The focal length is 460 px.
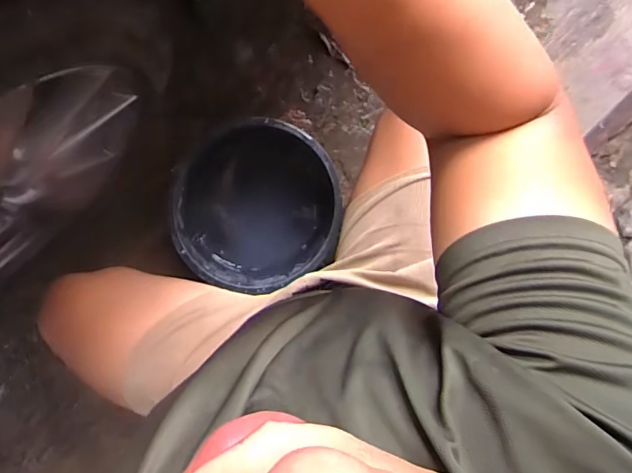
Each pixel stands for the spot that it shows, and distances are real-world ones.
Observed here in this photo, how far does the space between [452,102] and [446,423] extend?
0.590 feet

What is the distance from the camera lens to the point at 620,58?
39.18 inches

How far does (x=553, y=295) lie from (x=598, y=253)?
0.04 m

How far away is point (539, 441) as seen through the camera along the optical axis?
0.670 ft

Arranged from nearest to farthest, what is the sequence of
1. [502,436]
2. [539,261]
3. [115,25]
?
1. [502,436]
2. [539,261]
3. [115,25]

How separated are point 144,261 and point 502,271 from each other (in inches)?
28.31

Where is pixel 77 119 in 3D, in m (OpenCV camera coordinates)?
(-0.309, -0.152, 0.601)

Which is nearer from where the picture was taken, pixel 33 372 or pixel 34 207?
pixel 34 207

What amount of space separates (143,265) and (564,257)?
742 millimetres

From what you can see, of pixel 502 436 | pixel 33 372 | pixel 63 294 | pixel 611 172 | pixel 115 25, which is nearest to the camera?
pixel 502 436

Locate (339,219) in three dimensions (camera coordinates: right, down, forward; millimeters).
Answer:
(37, -27, 739)

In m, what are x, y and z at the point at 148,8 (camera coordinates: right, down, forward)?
(-0.183, -0.249, 0.506)

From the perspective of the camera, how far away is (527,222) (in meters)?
0.26

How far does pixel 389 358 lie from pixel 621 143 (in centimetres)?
109.1

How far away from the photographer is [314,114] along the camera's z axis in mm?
938

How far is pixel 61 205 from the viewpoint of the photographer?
76.4 cm

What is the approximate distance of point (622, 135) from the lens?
1.07 m

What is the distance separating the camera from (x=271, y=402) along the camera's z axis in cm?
28.0

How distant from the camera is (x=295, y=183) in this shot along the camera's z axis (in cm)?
87.7

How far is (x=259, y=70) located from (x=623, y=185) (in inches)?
34.85

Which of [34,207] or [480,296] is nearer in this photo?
[480,296]

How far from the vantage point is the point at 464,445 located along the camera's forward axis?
219 millimetres

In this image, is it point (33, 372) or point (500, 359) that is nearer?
point (500, 359)
